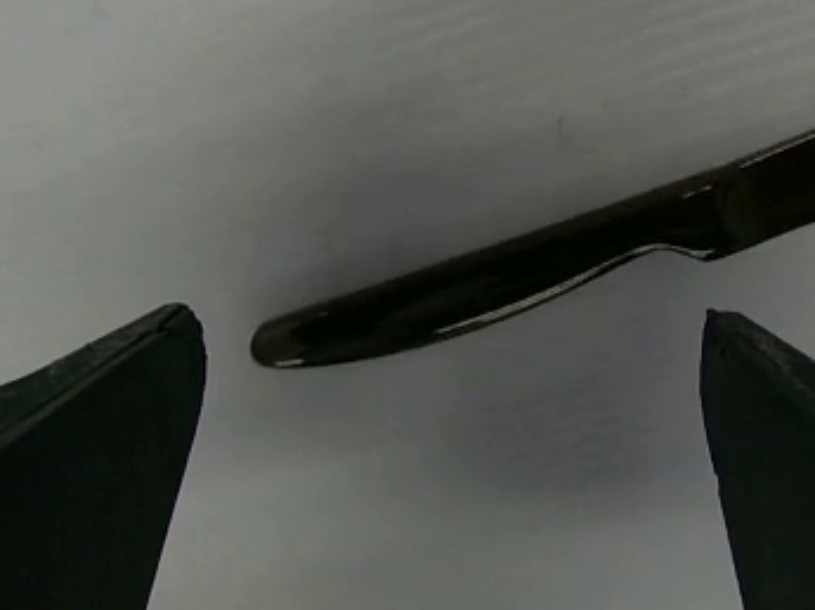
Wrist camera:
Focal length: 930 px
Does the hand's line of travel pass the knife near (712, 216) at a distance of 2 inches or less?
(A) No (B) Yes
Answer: A
